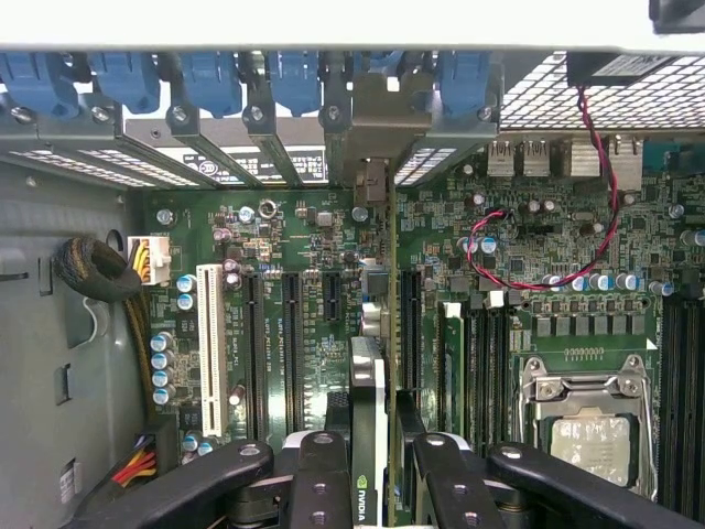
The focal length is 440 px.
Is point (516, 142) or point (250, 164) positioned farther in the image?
point (516, 142)

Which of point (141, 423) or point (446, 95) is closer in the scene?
point (446, 95)

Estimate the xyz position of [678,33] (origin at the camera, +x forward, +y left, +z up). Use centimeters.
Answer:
(7.8, -5.9, 4.3)

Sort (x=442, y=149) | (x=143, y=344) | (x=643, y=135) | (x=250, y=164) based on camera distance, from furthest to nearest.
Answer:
(x=143, y=344)
(x=643, y=135)
(x=250, y=164)
(x=442, y=149)

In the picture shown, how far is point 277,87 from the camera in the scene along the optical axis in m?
0.10

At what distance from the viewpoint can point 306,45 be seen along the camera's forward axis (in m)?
0.07

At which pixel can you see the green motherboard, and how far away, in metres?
(331, 299), 0.225 metres

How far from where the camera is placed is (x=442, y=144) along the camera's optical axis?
0.413 ft

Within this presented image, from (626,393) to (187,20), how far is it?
0.26 meters

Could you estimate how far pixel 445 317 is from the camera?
8.65 inches

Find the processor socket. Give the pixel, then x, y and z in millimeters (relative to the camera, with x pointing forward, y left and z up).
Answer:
[590, 423], at (229, -128, -82)

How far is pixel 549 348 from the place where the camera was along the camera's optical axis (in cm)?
23.2

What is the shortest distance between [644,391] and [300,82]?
24.0 cm

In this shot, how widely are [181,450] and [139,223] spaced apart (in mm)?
120

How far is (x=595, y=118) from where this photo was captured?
0.575ft

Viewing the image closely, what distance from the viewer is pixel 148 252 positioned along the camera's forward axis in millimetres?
199

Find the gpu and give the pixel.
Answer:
(368, 440)

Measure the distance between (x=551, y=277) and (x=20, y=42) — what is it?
0.749 ft

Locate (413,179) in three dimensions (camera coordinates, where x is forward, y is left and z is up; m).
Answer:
(0.194, -0.028, 0.041)

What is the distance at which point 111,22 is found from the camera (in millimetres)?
72
